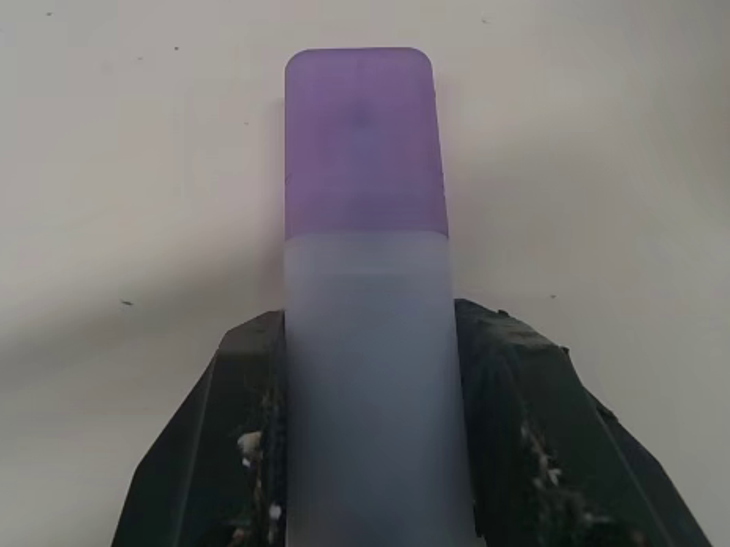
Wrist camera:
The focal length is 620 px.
Who is nearer to the camera, the surface at column 496, row 425 or the surface at column 257, row 184? Reply in plain English.
=> The surface at column 496, row 425, by the look of it.
Find the distance between the surface at column 210, row 148 and the camera. Give it in cm. Reply in plain English.
=> It's about 12.1 centimetres away.
i need the depth for the surface at column 398, row 285
Give it in cm. Reply in plain English.
=> 8.7 centimetres or so.
